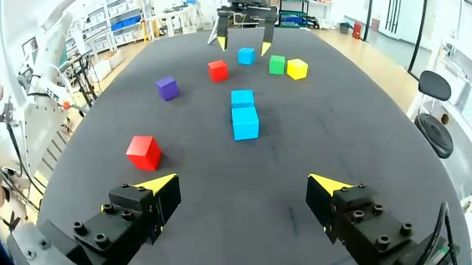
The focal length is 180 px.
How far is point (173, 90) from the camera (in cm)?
29.6
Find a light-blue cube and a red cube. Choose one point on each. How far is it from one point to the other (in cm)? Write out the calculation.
Light-blue cube: pixel (245, 119), depth ≈ 21.3 cm
Red cube: pixel (145, 150), depth ≈ 17.0 cm
Difference in the image plane ≈ 11.7 cm
Depth difference = 21.3 - 17.0 = 4.3 cm
Distance = √(difference in the image plane² + depth difference²) = √(11.7² + 4.3²) = 12.5 cm
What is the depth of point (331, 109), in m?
0.270
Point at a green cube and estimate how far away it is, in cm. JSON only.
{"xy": [276, 64], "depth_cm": 34.7}
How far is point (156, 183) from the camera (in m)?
0.084
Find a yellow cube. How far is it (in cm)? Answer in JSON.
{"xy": [297, 67], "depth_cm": 32.7}
